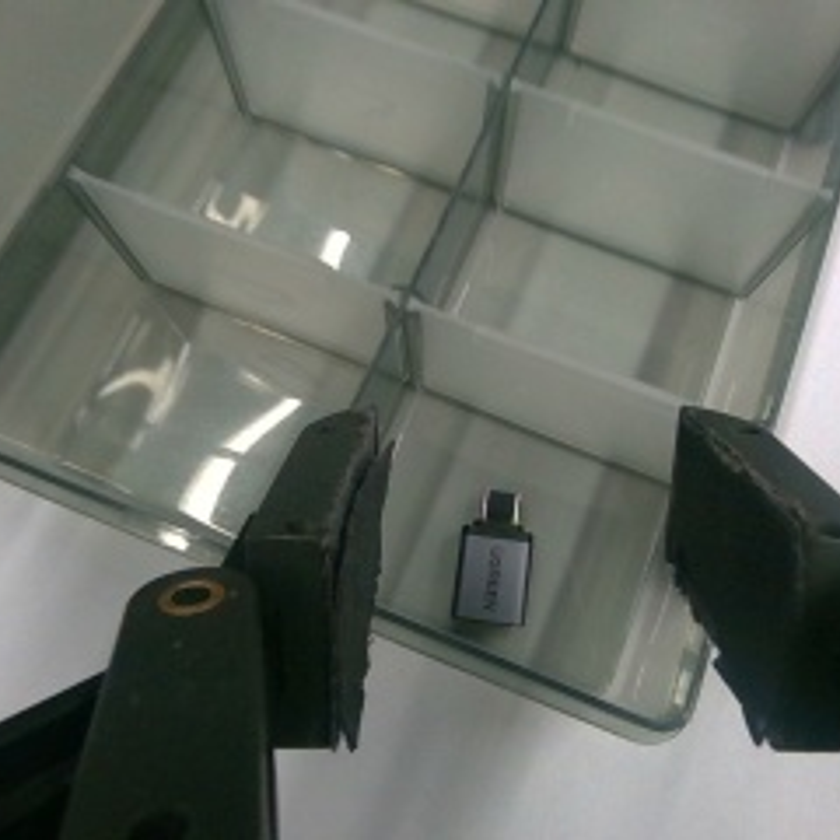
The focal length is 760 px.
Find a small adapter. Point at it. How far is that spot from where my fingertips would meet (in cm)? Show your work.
Where the fingertips would meet: pixel (527, 470), depth ≈ 11.4 cm
Small adapter: pixel (491, 575), depth ≈ 14.9 cm
Forward = object depth - fingertip depth = 14.9 - 11.4 = 3.5 cm
Right of the fingertips ≈ -0.4 cm
Down from the fingertips ≈ 2.3 cm
Total distance = √(forward² + right² + down²) = √(3.5² + (-0.4)² + 2.3²) = 4.2 cm
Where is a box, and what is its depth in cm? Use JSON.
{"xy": [631, 194], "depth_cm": 15.6}
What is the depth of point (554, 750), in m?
0.149
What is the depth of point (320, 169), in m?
0.181
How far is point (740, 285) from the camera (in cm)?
17.2
